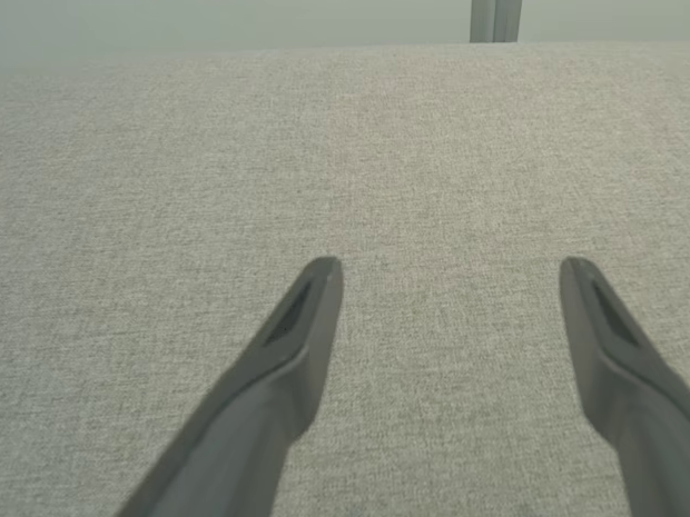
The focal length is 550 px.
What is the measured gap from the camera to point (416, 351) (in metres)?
0.187

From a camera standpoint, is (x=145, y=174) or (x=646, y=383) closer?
(x=646, y=383)

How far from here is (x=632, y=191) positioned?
234 mm

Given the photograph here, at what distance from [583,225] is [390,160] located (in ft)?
0.326

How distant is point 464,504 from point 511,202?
134 mm

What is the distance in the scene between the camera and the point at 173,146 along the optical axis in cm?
29.8

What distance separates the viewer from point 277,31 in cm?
71.5

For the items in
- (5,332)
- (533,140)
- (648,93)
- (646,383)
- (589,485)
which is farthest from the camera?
(648,93)

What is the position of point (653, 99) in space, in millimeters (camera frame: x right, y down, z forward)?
(186, -97, 300)

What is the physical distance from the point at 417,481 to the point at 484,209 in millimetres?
123

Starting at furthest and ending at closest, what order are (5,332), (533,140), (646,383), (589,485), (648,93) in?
(648,93)
(533,140)
(5,332)
(589,485)
(646,383)

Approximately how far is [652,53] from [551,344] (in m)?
0.304

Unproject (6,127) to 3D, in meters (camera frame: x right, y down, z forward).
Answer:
(-0.192, -0.076, 0.336)

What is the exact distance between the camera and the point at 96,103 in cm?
35.0

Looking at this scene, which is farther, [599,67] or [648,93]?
[599,67]

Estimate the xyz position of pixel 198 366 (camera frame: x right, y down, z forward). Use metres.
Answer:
(-0.049, 0.036, 0.193)

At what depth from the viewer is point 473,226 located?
228 millimetres

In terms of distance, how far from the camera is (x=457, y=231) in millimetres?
226

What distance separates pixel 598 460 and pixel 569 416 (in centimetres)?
1.6

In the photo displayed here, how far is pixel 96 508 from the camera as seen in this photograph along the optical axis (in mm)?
164

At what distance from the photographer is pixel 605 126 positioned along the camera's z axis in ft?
0.912

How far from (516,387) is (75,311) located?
16.3cm
